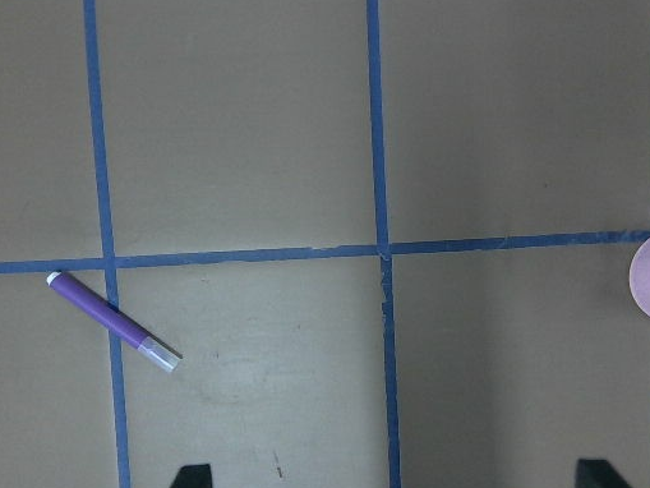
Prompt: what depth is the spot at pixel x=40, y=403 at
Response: I'd estimate 20.9 inches.

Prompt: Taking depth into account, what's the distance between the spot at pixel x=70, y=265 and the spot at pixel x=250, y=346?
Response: My estimate is 6.8 inches.

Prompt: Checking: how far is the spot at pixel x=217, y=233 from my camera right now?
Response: Its depth is about 20.5 inches.

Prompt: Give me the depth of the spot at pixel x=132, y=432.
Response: Maybe 20.8 inches.

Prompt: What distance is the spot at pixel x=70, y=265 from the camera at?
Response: Roughly 20.7 inches.

